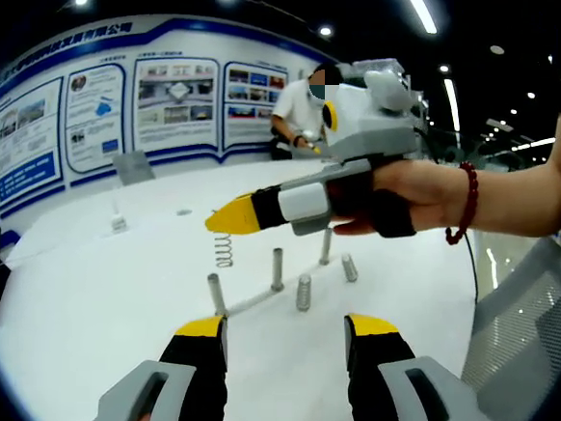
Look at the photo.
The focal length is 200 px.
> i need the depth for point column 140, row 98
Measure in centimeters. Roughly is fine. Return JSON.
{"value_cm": 143}
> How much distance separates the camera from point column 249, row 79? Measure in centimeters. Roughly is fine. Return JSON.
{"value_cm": 213}
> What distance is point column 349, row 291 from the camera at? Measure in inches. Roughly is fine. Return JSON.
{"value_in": 10}
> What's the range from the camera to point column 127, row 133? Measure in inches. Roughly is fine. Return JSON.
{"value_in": 59}
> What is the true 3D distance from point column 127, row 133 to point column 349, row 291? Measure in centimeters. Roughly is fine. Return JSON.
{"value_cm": 220}
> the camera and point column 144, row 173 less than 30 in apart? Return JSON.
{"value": false}
